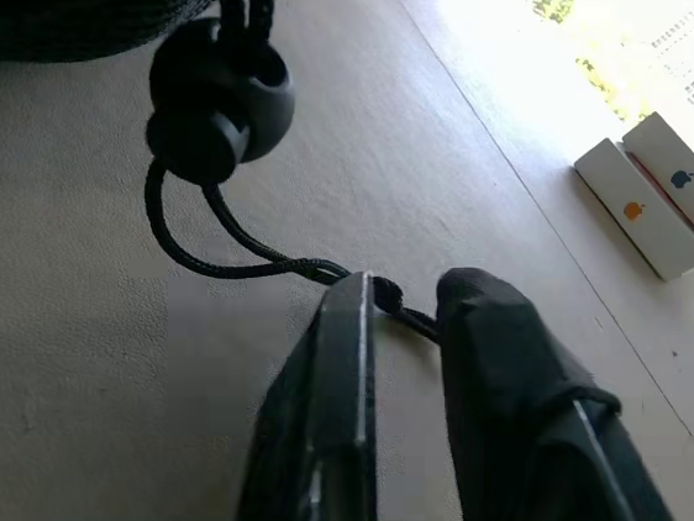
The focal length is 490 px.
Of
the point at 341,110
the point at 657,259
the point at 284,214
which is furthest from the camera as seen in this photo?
the point at 657,259

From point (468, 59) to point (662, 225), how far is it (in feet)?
0.500

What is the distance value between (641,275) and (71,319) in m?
0.263

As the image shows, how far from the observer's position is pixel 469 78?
0.277m

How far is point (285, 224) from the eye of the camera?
119 millimetres

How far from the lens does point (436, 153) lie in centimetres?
19.2

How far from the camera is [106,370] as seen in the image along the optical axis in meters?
0.081

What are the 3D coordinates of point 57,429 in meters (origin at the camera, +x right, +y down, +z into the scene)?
(-0.043, 0.025, 0.074)

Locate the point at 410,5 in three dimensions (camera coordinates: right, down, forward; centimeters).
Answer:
(3.9, -15.7, 29.8)

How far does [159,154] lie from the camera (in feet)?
0.262

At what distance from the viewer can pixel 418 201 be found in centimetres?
16.2

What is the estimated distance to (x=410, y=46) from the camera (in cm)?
24.9

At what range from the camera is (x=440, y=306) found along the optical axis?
8.7cm

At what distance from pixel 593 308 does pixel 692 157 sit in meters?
0.162

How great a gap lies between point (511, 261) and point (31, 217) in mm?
148

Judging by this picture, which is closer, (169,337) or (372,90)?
(169,337)

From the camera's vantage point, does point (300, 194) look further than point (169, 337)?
Yes

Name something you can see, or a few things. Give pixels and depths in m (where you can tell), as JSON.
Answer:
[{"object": "round toggle", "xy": [219, 101], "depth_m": 0.071}, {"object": "thin cord", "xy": [236, 252]}]
